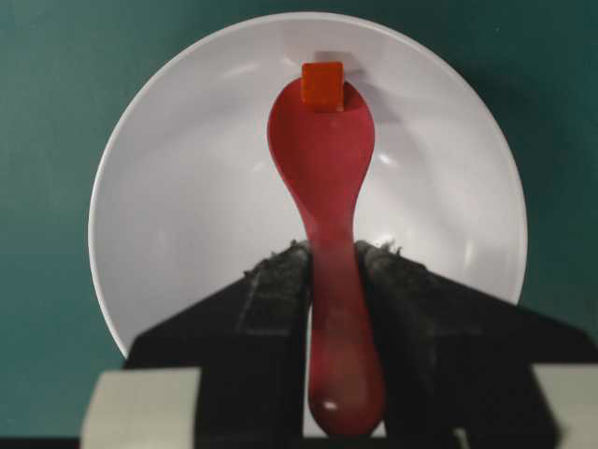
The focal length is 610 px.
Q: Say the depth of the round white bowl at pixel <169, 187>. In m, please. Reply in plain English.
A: Somewhere near 0.235 meters.
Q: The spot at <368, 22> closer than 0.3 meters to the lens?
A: yep
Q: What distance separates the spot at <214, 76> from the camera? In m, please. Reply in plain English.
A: Estimated at 0.221 meters.
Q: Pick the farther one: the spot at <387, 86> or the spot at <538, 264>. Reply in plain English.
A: The farther one is the spot at <538, 264>.
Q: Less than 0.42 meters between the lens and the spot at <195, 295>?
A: yep
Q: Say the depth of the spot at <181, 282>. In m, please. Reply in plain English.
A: 0.243 meters, roughly.
